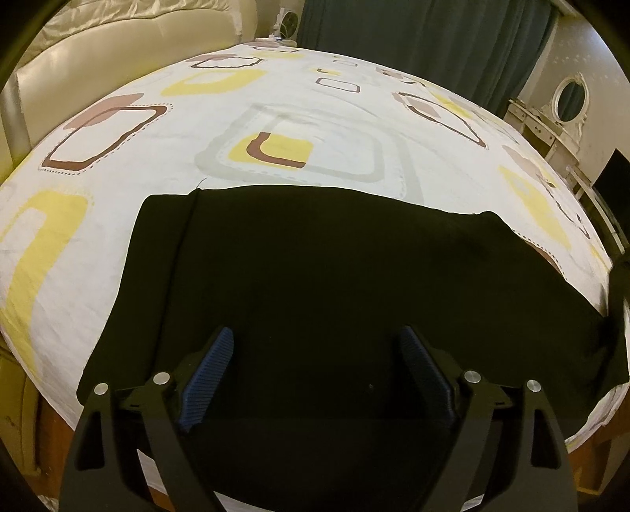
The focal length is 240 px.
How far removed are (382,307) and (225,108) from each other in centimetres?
35.7

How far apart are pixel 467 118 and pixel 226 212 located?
2.833 feet

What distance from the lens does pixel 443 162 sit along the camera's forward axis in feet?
0.97

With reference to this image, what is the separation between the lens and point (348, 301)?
0.12m

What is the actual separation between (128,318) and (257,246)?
0.08 metres

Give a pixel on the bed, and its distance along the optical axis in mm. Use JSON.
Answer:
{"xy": [315, 119], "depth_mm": 300}

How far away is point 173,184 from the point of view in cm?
18.2

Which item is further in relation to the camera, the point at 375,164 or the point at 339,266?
the point at 375,164

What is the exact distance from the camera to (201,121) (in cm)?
26.3

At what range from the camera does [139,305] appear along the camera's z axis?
0.10 meters

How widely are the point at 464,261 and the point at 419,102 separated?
60.0 cm

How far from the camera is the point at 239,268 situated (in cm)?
12.1

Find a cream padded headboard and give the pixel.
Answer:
(98, 52)

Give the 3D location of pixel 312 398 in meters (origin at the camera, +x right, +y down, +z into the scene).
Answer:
(-0.002, 0.058, 0.092)

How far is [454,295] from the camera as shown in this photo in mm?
137

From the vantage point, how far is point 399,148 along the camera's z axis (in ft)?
0.95

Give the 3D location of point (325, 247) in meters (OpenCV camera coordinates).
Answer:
(0.005, -0.008, 0.135)

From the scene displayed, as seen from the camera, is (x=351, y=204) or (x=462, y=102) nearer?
(x=351, y=204)

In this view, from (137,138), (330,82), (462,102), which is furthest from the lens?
(462,102)
